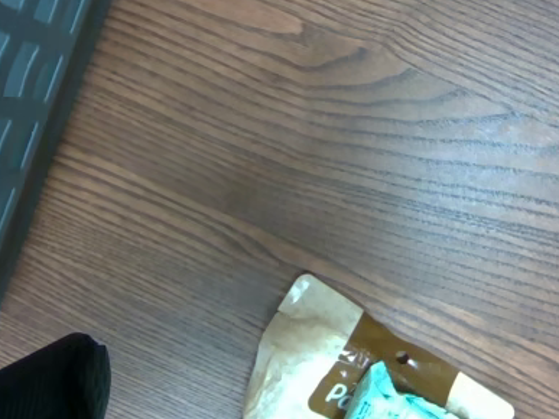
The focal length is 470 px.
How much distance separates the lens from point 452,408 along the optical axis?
0.272 meters

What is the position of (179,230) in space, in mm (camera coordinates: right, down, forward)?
(-59, 12, 292)

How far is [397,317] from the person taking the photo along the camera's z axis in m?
0.279

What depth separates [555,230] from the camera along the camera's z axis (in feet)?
0.857

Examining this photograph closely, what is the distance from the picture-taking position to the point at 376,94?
0.268m

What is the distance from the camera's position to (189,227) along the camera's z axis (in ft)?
0.953

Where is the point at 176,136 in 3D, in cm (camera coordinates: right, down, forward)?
(-6.0, -4.4, 28.6)

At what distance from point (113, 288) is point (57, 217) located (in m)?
0.055

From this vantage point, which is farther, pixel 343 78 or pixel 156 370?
pixel 156 370

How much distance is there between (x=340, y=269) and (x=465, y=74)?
0.446 ft

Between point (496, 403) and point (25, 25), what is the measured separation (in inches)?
12.43

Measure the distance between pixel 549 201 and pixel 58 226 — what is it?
0.296 meters

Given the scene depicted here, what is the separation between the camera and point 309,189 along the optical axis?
0.914 feet

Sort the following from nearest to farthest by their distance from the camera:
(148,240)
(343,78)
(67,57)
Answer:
(67,57), (343,78), (148,240)

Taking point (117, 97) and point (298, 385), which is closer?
point (298, 385)

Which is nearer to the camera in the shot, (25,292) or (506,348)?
(506,348)

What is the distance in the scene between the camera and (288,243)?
0.283 meters

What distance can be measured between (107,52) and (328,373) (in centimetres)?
22.8

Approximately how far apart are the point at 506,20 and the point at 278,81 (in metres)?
0.136

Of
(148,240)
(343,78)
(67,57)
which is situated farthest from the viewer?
(148,240)

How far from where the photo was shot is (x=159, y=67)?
0.930 feet

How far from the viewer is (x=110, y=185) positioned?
295 mm

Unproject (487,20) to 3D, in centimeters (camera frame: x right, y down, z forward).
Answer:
(12.0, -10.9, 25.5)
